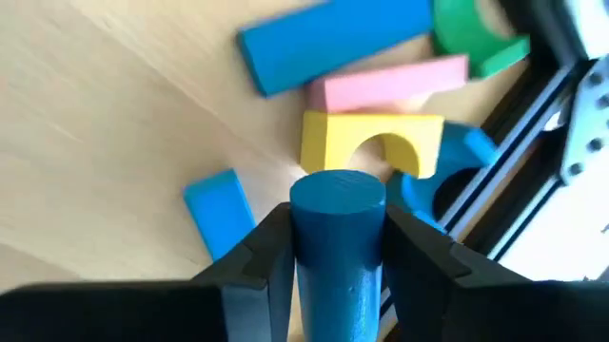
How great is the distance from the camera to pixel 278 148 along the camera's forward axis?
15.8 centimetres

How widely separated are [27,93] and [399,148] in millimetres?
162

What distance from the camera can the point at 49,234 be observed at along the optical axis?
0.437 ft

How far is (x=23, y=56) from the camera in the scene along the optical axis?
0.12 metres

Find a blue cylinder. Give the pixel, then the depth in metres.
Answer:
(338, 242), 0.084 metres

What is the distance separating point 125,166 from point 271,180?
6.7cm

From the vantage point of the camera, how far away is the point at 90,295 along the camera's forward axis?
0.04 meters

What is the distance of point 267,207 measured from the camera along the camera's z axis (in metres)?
0.16

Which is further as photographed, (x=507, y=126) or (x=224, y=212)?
(x=507, y=126)

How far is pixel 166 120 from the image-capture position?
137 millimetres

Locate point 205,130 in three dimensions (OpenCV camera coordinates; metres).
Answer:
(-0.046, -0.019, 0.144)

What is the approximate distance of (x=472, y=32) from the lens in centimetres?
16.3

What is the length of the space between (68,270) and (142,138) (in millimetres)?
70

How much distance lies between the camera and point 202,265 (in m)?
0.16

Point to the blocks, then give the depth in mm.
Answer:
[371, 132], 140 mm

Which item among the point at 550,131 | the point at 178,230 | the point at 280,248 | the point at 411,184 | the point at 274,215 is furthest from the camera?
the point at 550,131

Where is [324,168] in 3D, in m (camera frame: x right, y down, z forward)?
(0.008, -0.001, 0.137)

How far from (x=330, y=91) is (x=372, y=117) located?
0.073ft

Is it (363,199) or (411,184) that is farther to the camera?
(411,184)
